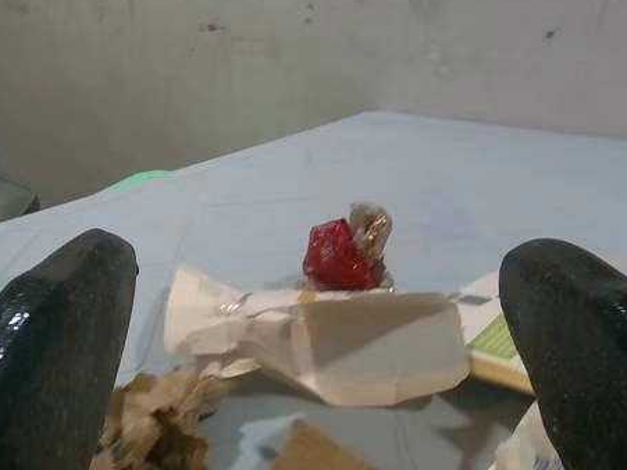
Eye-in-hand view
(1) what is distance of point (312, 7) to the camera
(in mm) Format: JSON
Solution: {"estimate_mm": 892}
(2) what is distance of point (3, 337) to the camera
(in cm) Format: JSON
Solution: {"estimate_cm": 6.2}
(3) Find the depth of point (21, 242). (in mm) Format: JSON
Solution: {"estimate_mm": 398}
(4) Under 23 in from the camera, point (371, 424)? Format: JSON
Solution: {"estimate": true}
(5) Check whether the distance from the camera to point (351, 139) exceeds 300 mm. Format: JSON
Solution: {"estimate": true}
